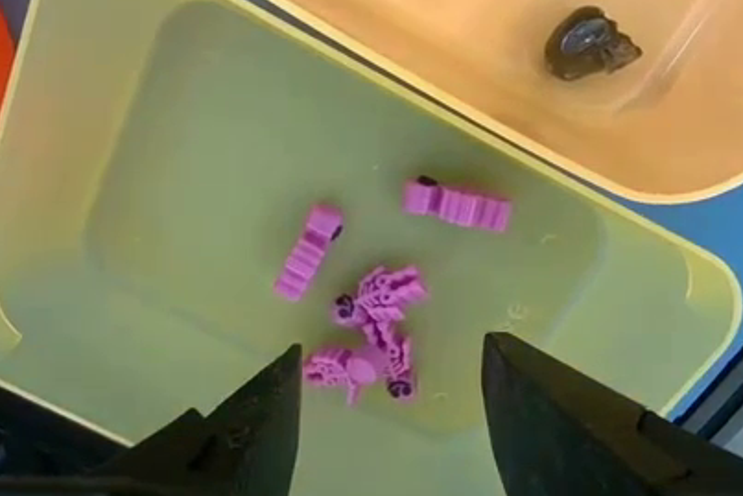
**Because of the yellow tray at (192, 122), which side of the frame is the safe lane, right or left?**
right

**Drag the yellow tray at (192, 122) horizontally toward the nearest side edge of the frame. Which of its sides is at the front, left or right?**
left

